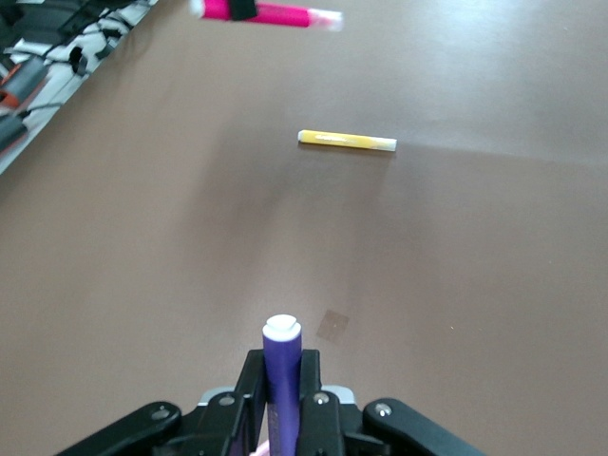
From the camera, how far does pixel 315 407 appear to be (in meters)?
0.113

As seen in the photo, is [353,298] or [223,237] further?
[223,237]

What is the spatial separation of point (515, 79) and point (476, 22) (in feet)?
0.627

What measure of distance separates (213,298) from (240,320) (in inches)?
1.52

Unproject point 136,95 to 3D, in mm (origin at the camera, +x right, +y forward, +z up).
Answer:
(-269, 576, 215)

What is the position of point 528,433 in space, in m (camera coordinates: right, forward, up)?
(0.185, 0.305, -0.168)

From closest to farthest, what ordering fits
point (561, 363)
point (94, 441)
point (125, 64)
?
point (94, 441) < point (561, 363) < point (125, 64)

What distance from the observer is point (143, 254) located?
1.337 feet

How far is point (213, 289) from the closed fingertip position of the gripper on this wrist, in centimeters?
23.6

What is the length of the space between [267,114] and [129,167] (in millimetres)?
207

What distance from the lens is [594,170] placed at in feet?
1.573

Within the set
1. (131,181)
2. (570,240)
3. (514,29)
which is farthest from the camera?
(514,29)

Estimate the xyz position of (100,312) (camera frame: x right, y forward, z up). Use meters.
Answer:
(-0.209, 0.369, -0.081)

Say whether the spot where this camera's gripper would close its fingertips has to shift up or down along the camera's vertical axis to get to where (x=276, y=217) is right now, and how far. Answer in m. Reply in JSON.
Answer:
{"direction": "up", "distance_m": 0.080}

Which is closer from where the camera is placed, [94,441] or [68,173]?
[94,441]

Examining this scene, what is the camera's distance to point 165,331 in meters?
0.359

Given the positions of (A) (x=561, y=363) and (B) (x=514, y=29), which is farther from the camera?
(B) (x=514, y=29)

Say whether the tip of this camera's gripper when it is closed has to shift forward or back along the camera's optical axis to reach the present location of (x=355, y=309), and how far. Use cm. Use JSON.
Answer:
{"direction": "forward", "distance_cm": 20.6}

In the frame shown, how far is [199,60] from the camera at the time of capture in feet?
2.079

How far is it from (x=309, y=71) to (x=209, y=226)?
339mm

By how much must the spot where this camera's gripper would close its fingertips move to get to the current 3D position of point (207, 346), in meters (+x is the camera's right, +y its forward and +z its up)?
(-0.084, 0.186, -0.047)

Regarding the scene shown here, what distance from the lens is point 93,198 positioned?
0.455m

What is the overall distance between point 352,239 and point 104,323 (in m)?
0.272

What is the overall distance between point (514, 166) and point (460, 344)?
0.878 feet

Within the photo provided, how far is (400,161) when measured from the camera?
48.8 cm

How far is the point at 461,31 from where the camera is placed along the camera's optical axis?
0.687 m

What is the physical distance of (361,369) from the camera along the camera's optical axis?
0.334m
